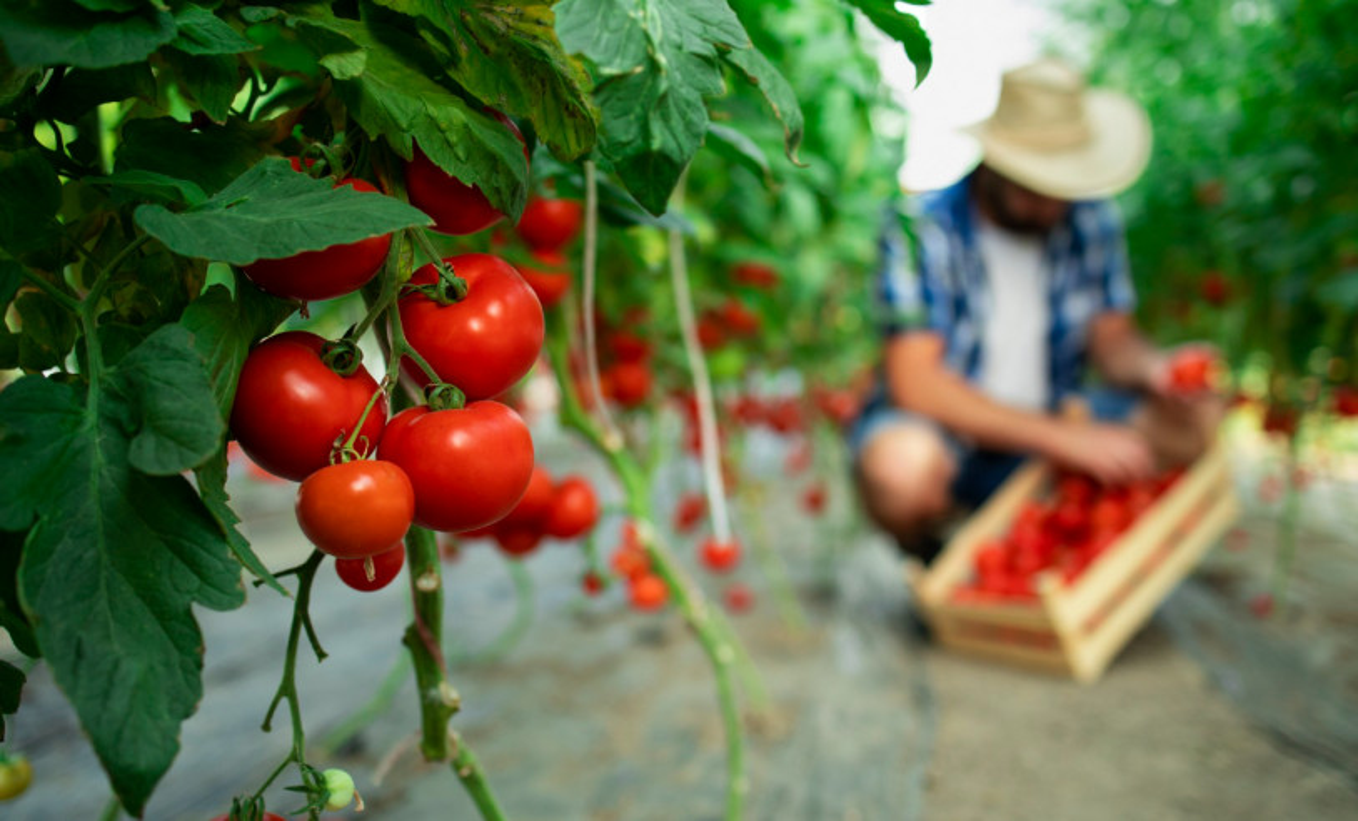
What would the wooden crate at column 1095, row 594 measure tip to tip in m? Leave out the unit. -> 0.46
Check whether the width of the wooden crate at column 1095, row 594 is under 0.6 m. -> yep
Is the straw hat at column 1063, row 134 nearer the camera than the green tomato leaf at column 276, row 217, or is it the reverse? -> green tomato leaf
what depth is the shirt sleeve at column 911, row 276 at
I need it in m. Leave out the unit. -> 1.75
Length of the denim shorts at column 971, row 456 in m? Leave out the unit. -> 0.53
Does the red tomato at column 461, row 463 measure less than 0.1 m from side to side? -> yep
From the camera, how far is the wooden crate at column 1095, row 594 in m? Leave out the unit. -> 1.36
